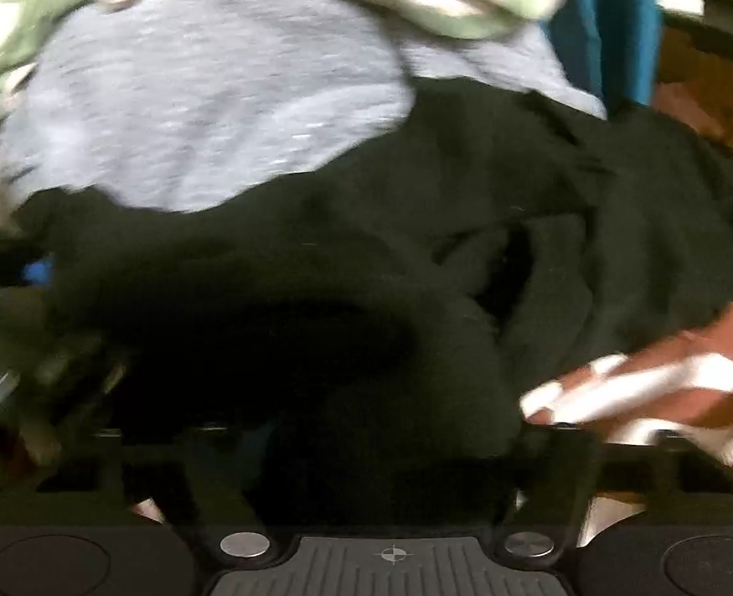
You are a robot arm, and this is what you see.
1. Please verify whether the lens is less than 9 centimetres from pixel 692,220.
No.
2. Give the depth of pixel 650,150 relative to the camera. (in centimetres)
22.0 centimetres.
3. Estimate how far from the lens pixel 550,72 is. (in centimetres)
24.7 centimetres.
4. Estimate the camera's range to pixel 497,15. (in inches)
7.9 inches.
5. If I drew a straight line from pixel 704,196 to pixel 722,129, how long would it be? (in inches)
25.2 inches.
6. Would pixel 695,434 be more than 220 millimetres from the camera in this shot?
No.
